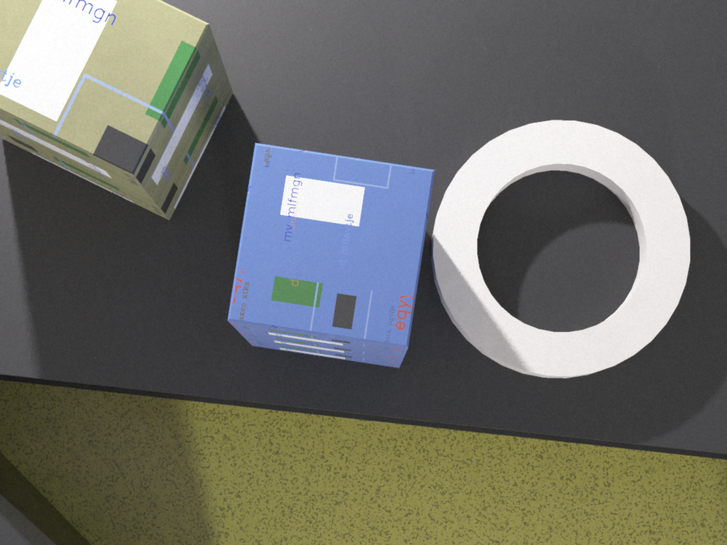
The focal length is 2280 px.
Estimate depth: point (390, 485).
1210 mm
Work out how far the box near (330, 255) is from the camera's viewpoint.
845 mm
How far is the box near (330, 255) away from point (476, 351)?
208 mm
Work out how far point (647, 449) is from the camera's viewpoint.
1201 mm
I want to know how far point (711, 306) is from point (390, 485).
243 mm
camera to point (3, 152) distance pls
1046 mm
